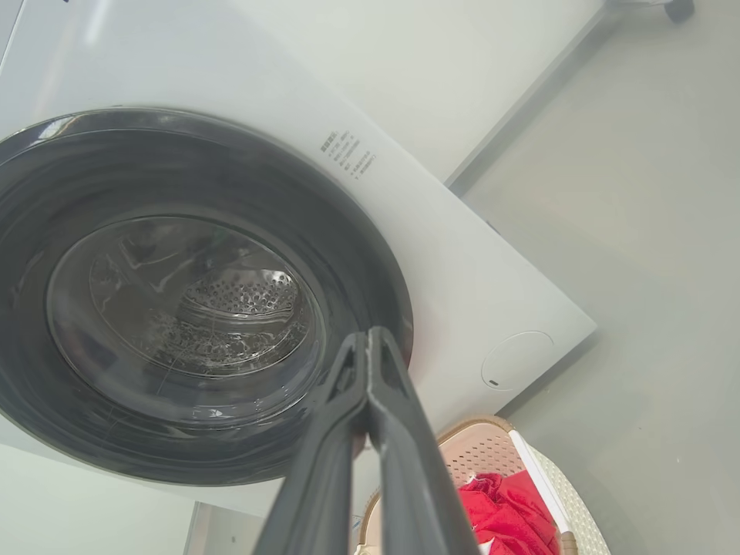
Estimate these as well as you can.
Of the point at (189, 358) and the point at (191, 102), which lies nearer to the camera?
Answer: The point at (191, 102).
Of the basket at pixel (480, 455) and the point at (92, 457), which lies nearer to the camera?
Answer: The point at (92, 457).
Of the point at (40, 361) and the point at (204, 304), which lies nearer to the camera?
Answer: The point at (40, 361).
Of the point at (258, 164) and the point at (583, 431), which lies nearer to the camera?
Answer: The point at (258, 164).
